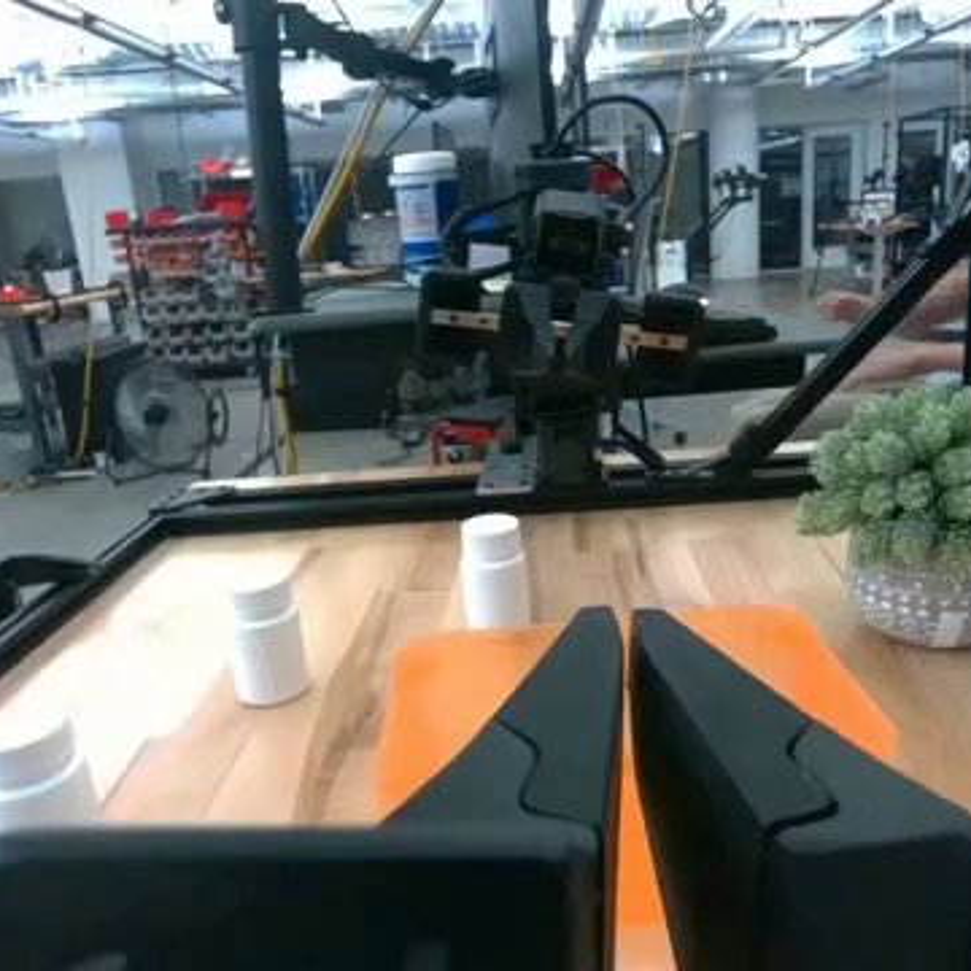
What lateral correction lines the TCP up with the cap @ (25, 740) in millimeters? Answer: 200 millimetres to the left.
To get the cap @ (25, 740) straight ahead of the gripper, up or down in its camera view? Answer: It has to go down to point at the cap @ (25, 740).
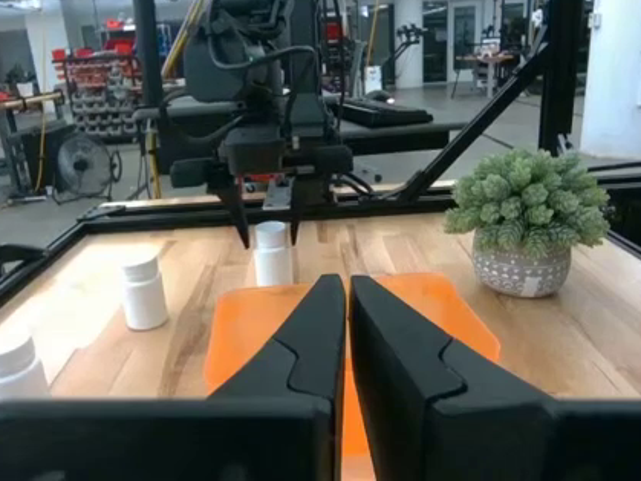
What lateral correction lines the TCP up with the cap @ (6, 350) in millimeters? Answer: 209 millimetres to the left.
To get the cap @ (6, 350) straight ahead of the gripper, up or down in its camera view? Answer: It has to go down to point at the cap @ (6, 350).
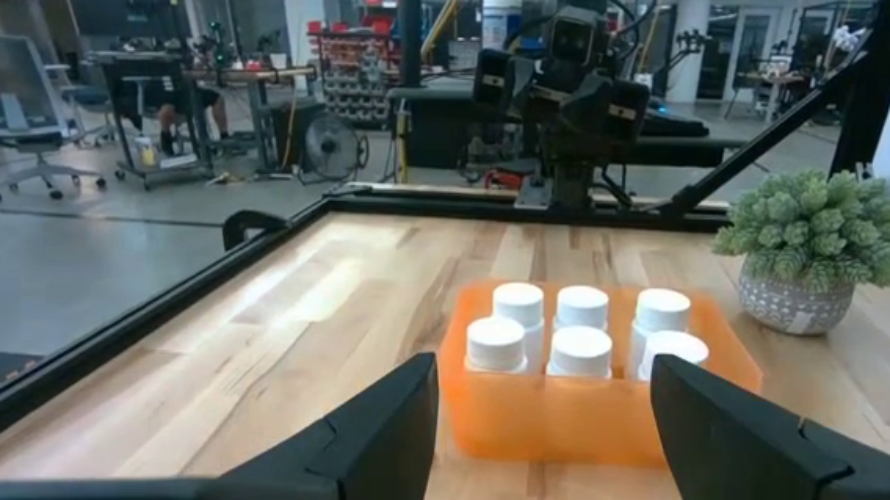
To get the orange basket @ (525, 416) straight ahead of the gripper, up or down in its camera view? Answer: It has to go down to point at the orange basket.
